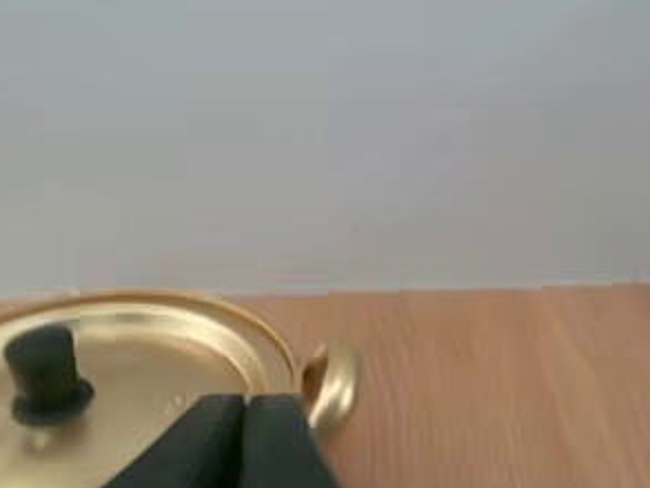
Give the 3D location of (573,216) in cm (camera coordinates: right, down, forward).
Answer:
(13.9, -1.6, 48.0)

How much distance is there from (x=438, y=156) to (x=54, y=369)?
255mm

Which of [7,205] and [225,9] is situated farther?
[7,205]

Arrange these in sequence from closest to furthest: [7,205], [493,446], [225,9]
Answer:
[493,446]
[225,9]
[7,205]

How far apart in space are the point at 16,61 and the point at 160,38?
80 millimetres

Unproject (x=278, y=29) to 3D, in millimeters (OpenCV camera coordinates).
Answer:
(-24, -111, 442)

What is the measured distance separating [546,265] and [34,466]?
322mm

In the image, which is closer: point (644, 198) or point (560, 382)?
point (560, 382)

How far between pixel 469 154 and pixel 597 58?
0.272 feet

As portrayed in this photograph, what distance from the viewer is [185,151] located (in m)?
0.479

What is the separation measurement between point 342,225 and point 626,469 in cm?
20.8

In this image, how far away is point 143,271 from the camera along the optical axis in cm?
51.7

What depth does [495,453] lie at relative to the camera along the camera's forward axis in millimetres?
366

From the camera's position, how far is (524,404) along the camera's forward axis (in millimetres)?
395

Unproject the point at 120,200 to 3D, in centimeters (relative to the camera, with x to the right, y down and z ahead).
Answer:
(-11.7, -2.5, 49.7)

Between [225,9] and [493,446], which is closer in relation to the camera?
[493,446]

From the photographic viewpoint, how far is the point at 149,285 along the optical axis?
0.521 meters

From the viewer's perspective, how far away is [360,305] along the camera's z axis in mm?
488

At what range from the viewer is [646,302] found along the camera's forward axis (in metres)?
0.468

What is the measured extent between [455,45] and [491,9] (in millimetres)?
25

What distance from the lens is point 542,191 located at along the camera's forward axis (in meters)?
0.474

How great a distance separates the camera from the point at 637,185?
46.8 centimetres

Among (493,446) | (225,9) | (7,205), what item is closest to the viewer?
(493,446)
